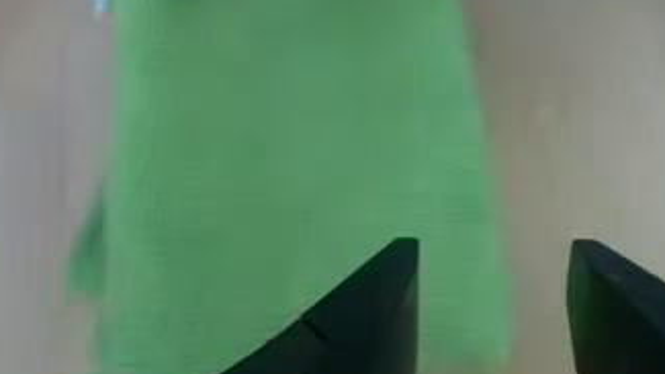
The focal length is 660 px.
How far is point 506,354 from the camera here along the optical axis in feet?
0.553

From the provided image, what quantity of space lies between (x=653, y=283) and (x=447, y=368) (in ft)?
0.315

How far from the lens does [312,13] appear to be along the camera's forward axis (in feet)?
0.650

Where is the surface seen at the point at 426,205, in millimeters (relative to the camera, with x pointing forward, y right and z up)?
(181, 26, -5)

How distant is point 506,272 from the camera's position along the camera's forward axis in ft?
0.575

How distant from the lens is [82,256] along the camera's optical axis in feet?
0.664

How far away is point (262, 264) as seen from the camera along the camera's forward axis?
6.97 inches

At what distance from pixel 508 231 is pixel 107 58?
13.9cm

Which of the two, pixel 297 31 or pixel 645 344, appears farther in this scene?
pixel 297 31

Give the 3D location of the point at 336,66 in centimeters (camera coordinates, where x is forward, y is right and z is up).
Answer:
(19.4, 0.2, 3.5)

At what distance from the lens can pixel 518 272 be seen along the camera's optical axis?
17.5cm

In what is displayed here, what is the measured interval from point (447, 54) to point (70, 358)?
0.441ft

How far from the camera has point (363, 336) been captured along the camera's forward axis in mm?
72

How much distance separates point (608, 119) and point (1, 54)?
195 mm

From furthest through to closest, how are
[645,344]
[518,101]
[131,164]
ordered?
1. [518,101]
2. [131,164]
3. [645,344]

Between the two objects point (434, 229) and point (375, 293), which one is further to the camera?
point (434, 229)

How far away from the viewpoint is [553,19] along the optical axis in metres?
0.197

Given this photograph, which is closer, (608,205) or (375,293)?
(375,293)

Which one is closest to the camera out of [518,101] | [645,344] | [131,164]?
[645,344]

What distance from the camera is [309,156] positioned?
18.7 cm

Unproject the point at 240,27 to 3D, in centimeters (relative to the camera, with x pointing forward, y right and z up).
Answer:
(19.1, -2.5, 4.5)

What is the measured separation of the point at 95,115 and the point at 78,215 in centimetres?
3.2

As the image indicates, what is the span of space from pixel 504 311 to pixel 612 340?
3.73 inches
